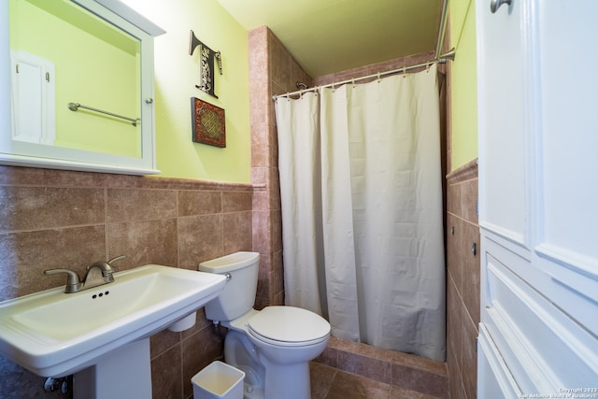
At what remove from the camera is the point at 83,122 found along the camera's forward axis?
2.74ft

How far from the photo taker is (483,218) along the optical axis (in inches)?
22.1

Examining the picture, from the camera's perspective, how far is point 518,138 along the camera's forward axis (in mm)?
366

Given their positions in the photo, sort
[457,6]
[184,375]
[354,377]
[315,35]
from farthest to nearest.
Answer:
[315,35], [354,377], [184,375], [457,6]

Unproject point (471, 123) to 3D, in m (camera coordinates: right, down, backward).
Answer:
(0.62, -0.27, -0.79)

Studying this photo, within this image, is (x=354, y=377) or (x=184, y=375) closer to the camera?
(x=184, y=375)

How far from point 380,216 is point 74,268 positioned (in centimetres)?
154

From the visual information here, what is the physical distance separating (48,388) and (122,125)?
95 cm

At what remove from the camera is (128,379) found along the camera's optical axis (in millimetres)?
706

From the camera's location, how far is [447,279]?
4.42 ft

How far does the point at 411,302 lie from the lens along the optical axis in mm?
1414

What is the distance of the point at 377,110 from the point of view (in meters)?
1.50

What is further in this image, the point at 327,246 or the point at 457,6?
the point at 327,246

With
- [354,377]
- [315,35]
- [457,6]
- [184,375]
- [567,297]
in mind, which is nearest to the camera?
[567,297]

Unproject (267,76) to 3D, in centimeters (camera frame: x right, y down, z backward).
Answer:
(-24, -93, -167)

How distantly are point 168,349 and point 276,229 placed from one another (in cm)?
94

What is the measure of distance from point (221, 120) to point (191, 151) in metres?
0.32

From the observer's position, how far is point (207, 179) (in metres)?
1.33

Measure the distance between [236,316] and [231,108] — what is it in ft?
4.38

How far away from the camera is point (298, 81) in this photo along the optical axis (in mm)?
2082

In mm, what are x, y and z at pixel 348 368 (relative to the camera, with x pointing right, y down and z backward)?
(326, 1103, -1435)

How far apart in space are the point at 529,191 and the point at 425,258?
1209mm
